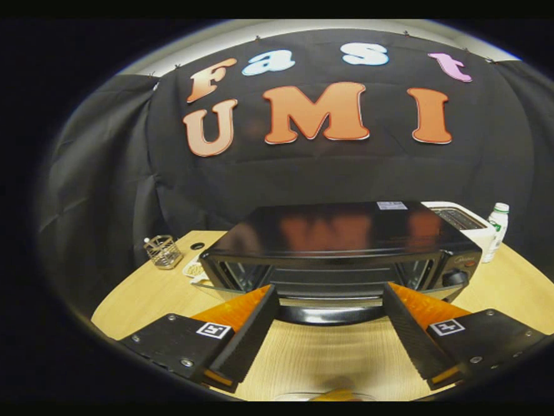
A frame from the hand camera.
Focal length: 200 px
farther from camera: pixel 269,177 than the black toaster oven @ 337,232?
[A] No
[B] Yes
[B]

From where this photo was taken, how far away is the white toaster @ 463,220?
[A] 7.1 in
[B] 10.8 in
[B]

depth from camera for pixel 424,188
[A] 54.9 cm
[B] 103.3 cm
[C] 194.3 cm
[A]

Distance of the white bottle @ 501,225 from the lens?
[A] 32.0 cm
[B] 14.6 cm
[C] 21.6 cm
[C]

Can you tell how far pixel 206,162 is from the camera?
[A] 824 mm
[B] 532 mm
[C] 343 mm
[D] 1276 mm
[A]

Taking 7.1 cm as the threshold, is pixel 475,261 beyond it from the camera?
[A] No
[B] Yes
[B]

